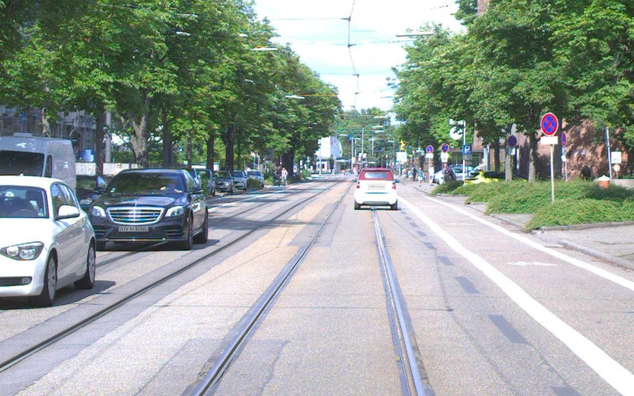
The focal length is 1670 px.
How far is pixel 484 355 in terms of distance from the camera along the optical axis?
1356 centimetres

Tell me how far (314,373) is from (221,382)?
2.89ft

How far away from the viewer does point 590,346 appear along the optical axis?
47.5 ft

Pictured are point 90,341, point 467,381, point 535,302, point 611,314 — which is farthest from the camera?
point 535,302

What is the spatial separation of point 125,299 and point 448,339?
5525mm

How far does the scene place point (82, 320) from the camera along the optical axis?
16.6 m

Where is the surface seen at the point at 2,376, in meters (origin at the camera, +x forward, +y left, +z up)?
(12.26, 2.29, -1.29)

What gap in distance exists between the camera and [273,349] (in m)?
13.9

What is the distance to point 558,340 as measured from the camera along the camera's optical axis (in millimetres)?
15075

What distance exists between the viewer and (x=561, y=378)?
40.1ft

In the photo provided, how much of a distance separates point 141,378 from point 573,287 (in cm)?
1080

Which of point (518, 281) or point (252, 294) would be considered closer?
point (252, 294)

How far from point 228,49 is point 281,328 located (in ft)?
211

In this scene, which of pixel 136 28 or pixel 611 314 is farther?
pixel 136 28

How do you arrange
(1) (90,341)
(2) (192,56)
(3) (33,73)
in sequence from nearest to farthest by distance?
(1) (90,341) < (3) (33,73) < (2) (192,56)

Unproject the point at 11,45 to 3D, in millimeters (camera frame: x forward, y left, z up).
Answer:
(38345, 6977, 3467)

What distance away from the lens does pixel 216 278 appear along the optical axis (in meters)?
22.8

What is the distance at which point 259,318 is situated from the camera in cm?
1691

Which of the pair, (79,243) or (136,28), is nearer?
(79,243)

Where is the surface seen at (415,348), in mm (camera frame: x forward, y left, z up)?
(14345, -848, -1288)

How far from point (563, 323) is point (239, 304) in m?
3.78

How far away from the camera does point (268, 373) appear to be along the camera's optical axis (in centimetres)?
1229

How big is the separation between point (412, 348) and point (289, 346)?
3.46ft
